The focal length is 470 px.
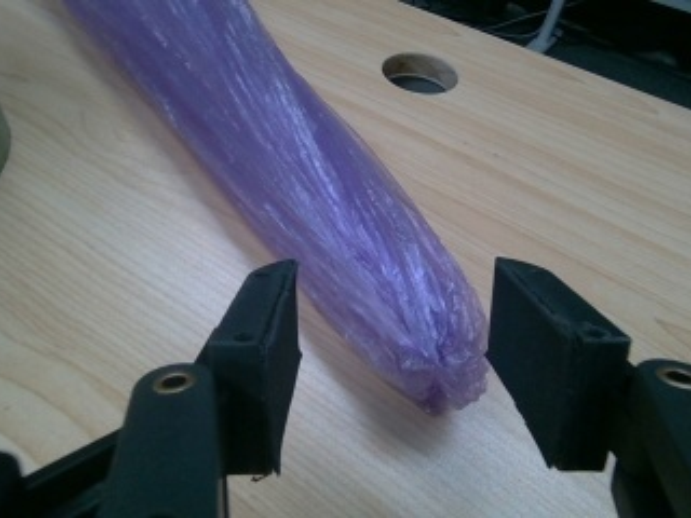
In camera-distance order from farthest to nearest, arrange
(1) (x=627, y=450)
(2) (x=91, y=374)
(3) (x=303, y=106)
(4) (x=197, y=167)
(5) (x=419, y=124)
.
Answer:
(5) (x=419, y=124) > (4) (x=197, y=167) > (3) (x=303, y=106) > (2) (x=91, y=374) > (1) (x=627, y=450)

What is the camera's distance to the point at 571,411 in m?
0.071

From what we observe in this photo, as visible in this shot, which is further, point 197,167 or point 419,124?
point 419,124

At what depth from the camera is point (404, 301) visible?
148mm

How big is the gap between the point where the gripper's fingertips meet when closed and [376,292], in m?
0.040

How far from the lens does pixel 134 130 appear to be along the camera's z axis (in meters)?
0.241

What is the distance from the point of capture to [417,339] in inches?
5.55

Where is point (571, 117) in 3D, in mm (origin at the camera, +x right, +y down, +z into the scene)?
(139, -87, 286)

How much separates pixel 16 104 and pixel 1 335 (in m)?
0.143

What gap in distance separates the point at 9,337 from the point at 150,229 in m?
0.064

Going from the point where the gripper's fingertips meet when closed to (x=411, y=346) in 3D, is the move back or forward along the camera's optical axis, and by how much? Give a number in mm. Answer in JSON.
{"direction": "forward", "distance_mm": 28}

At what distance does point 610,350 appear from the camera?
68mm

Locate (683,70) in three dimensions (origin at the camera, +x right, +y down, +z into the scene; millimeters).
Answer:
(1222, -683, 1661)

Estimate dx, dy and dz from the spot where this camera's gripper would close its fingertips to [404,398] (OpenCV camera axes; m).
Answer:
(0.010, 0.042, 0.051)

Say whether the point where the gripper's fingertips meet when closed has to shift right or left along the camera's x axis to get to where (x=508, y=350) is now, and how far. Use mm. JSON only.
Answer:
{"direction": "right", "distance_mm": 21}

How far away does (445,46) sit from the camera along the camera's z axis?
328 millimetres

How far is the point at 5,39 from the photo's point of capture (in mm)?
281

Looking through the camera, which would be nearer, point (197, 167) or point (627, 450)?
point (627, 450)

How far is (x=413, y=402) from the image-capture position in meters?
0.161

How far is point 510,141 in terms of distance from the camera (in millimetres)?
264

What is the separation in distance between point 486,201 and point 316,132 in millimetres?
95

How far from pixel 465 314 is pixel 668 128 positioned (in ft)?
0.785

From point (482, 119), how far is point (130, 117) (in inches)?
7.70

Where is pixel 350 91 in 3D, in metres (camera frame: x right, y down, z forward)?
(0.003, -0.100, 0.281)

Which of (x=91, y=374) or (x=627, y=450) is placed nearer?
(x=627, y=450)

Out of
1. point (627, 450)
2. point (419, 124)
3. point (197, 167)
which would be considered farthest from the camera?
point (419, 124)

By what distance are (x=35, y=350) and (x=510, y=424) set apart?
0.545 ft
